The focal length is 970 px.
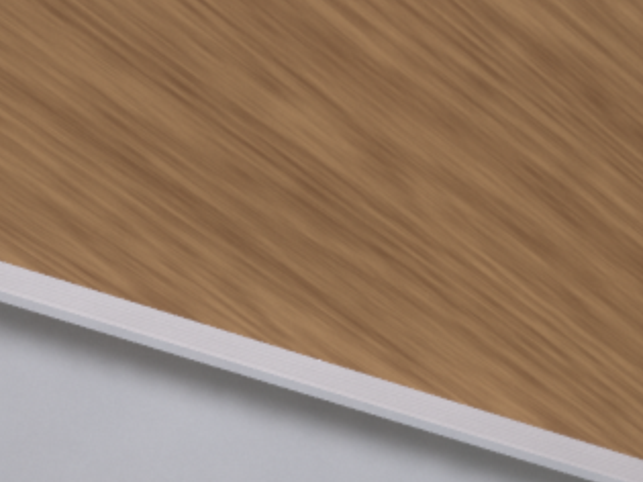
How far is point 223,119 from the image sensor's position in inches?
6.80

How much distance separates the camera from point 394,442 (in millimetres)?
194

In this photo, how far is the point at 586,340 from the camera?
189mm

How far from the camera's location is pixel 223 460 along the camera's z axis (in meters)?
0.20

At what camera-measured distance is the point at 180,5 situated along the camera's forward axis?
165 mm
